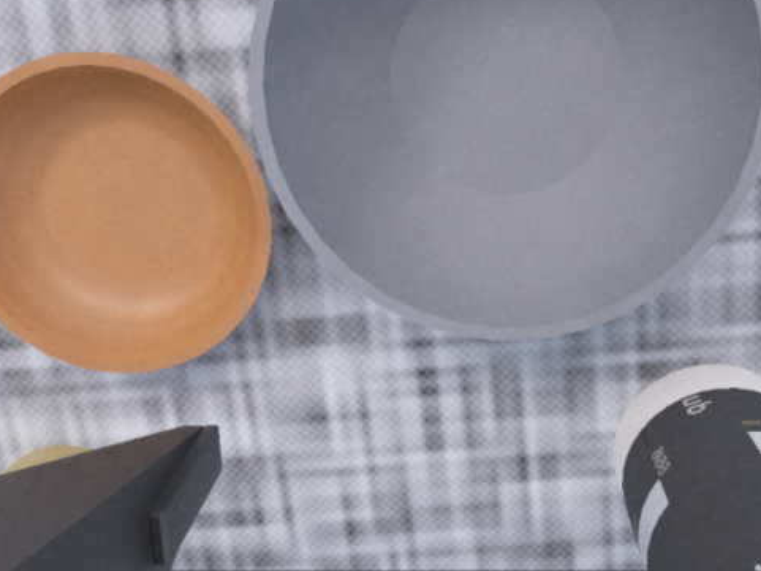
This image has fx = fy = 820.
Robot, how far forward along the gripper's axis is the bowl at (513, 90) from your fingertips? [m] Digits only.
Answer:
0.116
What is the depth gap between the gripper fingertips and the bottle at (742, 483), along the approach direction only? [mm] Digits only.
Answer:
64
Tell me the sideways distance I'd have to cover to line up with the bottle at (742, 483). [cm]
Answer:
4.4 right
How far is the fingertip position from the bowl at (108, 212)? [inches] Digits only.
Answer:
6.2
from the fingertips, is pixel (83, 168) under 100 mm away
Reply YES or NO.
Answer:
NO
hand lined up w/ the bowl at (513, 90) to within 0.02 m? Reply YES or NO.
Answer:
NO
